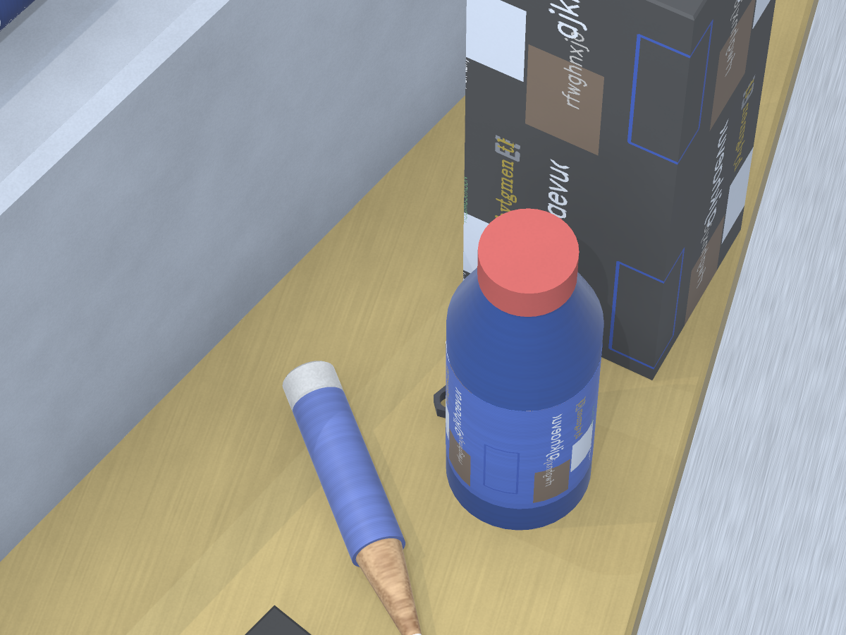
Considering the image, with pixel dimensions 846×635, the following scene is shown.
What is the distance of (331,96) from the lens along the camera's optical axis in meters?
1.016

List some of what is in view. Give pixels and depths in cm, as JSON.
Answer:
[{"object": "bottle", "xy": [522, 375], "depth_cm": 93.5}]

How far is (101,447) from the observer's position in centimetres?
102.5

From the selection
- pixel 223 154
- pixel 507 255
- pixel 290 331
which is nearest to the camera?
pixel 507 255

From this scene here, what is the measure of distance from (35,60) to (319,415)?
189 mm

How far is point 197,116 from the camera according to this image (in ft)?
3.096

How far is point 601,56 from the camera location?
0.911 meters

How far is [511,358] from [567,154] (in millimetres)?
72

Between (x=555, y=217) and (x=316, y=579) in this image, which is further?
(x=316, y=579)

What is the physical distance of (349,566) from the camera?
1.009 metres

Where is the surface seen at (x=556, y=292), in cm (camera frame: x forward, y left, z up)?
(91.3, -3.9, 0.7)

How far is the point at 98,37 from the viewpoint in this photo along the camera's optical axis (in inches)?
44.04

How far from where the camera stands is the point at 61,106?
110.3cm

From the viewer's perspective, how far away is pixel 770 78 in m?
1.112

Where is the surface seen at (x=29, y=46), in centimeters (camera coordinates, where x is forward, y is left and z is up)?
(111.7, 14.2, 9.8)

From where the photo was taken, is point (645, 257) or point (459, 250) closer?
point (645, 257)

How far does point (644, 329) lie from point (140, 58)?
20.9cm

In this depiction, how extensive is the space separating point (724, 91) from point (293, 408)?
7.25 inches
